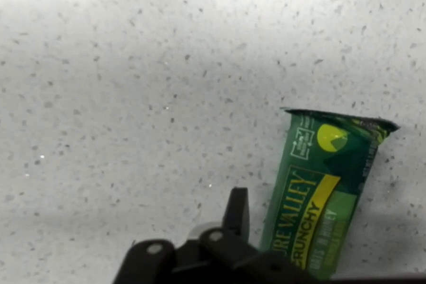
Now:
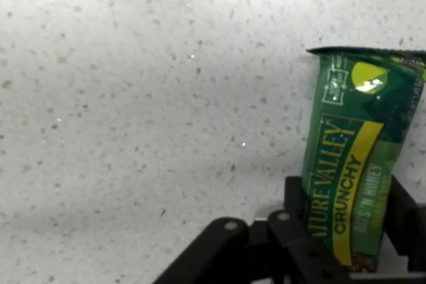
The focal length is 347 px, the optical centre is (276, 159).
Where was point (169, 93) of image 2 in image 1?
[145, 138]
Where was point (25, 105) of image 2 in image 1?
[12, 142]
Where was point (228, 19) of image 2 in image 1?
[201, 78]
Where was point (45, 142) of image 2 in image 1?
[28, 176]
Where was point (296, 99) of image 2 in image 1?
[259, 149]
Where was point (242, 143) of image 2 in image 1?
[209, 185]
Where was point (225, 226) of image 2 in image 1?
on the gripper
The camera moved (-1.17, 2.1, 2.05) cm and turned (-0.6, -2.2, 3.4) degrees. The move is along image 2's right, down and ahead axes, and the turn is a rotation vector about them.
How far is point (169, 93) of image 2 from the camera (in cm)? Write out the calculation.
Match in image 1: (145, 138)
Lens distortion: small
Without the rotation = (145, 138) rotated by (0.6, 2.2, -3.4) degrees = (159, 142)
Disparity in y = 142 − 93 = 49 px
Pixels from centre = 142 − 159 = -17 px
Depth = (focal length × move down − pixels from centre × move ahead) ÷ disparity = (347 × 2.1 − (-17) × 2.05) ÷ 49 = (728.7 − (-34.85)) ÷ 49 = 763.55 ÷ 49 = 15.6 cm
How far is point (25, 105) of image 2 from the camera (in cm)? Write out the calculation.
Match in image 1: (12, 142)
Lens distortion: small
Without the rotation = (12, 142) rotated by (0.6, 2.2, -3.4) degrees = (32, 154)
Disparity in y = 154 − 105 = 49 px
Pixels from centre = 154 − 159 = -5 px
Depth = (focal length × move down − pixels from centre × move ahead) ÷ disparity = (347 × 2.1 − (-5) × 2.05) ÷ 49 = (728.7 − (-10.25)) ÷ 49 = 738.95 ÷ 49 = 15.1 cm
